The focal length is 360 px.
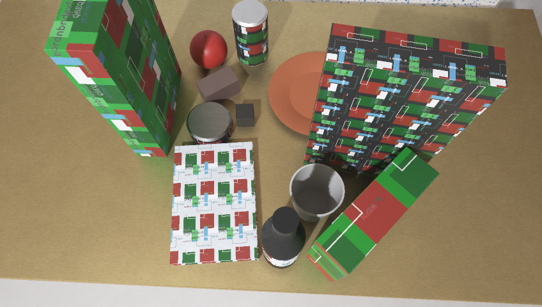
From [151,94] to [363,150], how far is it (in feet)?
1.15

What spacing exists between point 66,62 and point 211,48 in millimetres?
318

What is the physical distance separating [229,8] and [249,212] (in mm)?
481

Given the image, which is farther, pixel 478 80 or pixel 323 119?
pixel 323 119

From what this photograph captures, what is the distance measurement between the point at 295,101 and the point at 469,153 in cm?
34.3

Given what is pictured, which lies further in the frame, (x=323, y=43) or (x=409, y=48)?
(x=323, y=43)

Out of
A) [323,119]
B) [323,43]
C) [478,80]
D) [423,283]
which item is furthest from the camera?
[323,43]

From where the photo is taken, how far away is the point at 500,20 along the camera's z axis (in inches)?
31.38

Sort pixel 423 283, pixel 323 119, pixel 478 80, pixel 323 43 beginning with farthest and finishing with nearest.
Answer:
pixel 323 43
pixel 423 283
pixel 323 119
pixel 478 80

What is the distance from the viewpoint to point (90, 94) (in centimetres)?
47.6

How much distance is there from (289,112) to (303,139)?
0.202ft

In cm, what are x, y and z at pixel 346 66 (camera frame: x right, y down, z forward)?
(8.1, -9.3, 38.4)

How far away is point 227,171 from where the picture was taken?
634 mm

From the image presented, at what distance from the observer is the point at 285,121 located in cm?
68.1

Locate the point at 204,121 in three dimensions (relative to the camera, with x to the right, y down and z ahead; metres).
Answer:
(-0.123, -0.060, 0.659)

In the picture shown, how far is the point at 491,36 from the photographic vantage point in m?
0.78

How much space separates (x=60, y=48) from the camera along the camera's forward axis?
39.3 centimetres

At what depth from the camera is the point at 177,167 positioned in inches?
25.08

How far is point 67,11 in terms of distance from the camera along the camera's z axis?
0.41m

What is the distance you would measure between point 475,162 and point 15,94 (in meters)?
0.91

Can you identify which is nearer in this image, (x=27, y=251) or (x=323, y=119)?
(x=323, y=119)

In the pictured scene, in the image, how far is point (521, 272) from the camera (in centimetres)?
58.7

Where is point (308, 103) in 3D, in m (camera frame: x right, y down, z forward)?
(0.074, -0.098, 0.709)
